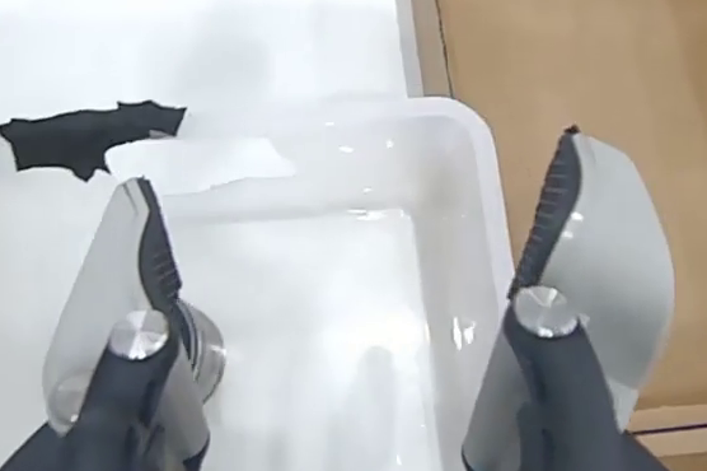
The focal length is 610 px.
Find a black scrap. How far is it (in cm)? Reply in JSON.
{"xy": [80, 138], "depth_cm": 22.2}
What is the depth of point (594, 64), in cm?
35.1
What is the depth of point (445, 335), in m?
0.284
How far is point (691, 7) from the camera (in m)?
0.367
